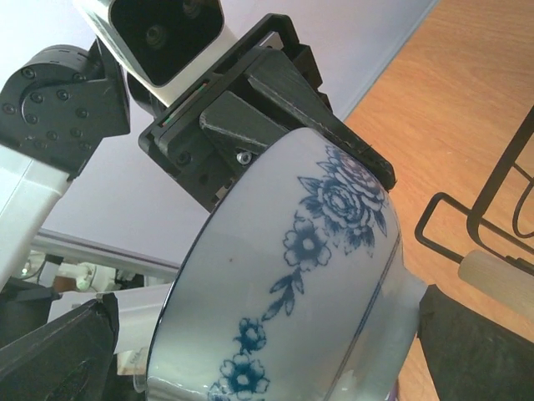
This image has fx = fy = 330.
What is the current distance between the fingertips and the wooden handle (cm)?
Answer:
Around 12.7 centimetres
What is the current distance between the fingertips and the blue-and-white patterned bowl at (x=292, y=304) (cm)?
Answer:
Around 2.4 centimetres
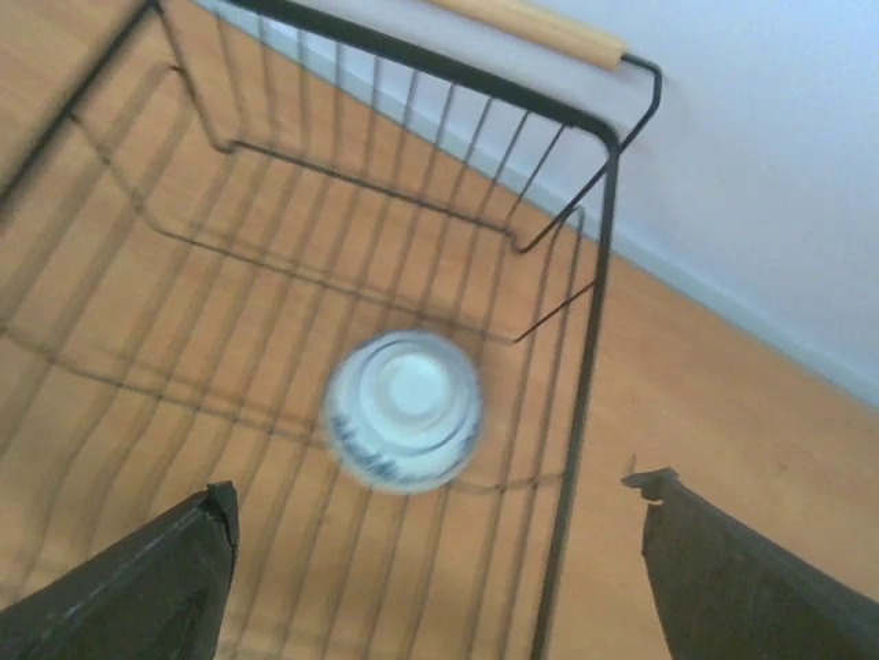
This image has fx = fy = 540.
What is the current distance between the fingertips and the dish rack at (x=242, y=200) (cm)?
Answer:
Around 41.2 centimetres
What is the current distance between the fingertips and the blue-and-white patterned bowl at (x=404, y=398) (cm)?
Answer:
Around 25.3 centimetres
